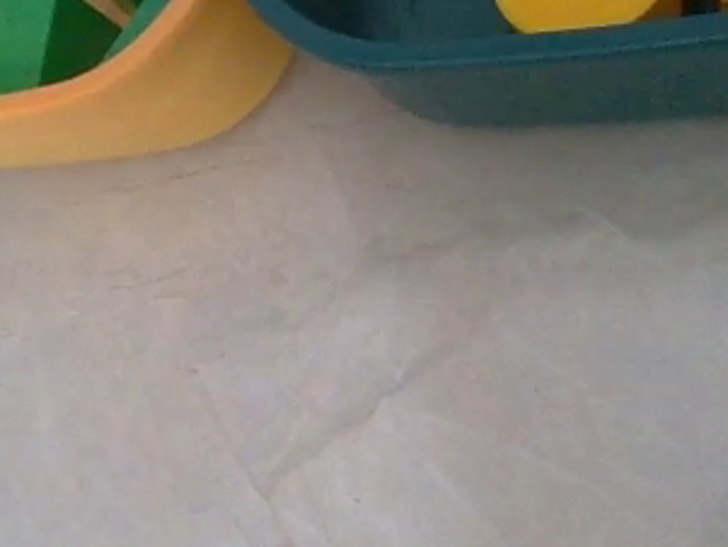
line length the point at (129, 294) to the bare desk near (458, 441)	11.0 cm
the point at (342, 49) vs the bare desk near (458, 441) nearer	the point at (342, 49)
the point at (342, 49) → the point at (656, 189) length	8.8 cm
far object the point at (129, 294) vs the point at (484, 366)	the point at (129, 294)
